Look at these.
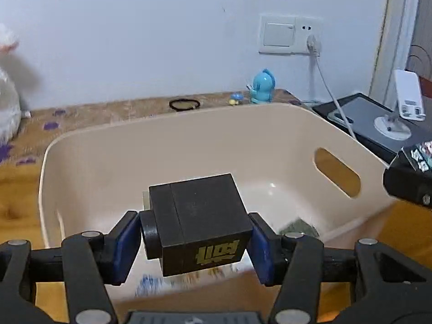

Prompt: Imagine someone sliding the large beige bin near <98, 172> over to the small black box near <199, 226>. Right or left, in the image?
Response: right

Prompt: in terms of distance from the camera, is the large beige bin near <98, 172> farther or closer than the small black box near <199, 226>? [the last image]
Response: farther

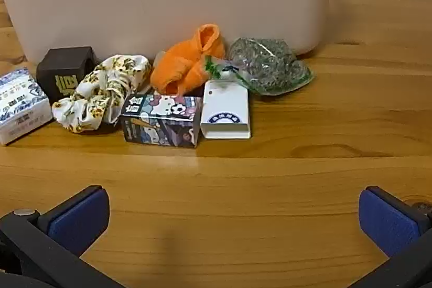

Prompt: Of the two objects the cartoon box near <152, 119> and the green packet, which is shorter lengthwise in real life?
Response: cartoon box

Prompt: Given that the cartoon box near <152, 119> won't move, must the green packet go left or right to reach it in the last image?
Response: left

